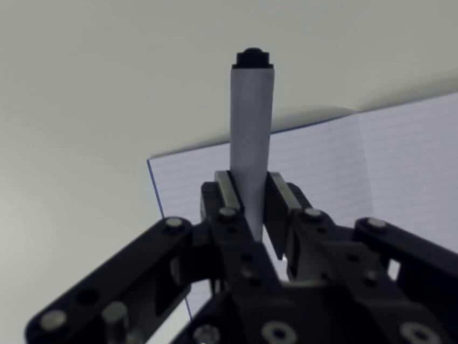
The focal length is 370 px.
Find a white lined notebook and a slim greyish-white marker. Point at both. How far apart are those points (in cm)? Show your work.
White lined notebook: pixel (416, 163), depth ≈ 28.1 cm
Slim greyish-white marker: pixel (251, 78), depth ≈ 14.2 cm
Offset in the image plane ≈ 15.9 cm
Depth offset = 28.1 − 14.2 = 13.9 cm
Total distance = √(offset in the image plane² + depth offset²) = √(15.9² + 13.9²) = 21.1 cm
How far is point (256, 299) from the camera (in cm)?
8.1
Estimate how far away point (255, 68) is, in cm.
14.2
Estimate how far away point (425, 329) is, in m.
0.071
